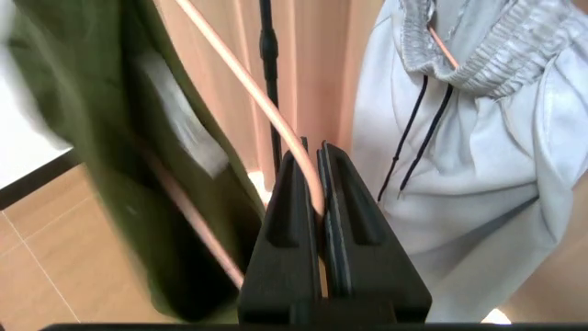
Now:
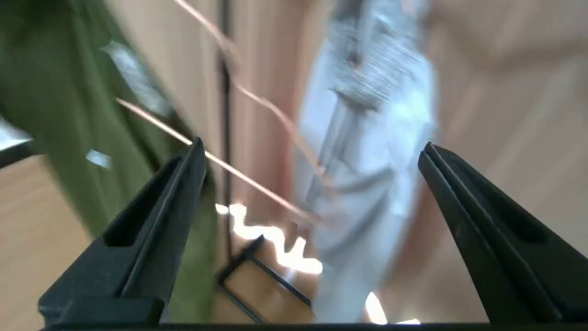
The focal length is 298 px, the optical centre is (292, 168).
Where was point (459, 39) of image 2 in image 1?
out of view
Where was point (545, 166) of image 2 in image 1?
out of view
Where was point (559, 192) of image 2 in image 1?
out of view
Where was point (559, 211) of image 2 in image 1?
out of view
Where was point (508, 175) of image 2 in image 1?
out of view
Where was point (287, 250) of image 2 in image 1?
hidden
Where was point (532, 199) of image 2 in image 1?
out of view
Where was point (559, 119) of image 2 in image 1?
out of view
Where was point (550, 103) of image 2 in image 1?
out of view
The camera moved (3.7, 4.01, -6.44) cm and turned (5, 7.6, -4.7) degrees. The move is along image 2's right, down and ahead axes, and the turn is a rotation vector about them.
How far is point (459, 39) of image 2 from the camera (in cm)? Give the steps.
In image 1: out of view, so can't triangulate
Estimated depth ≈ 49.5 cm
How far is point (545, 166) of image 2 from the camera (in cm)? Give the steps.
In image 1: out of view, so can't triangulate
Estimated depth ≈ 53.8 cm
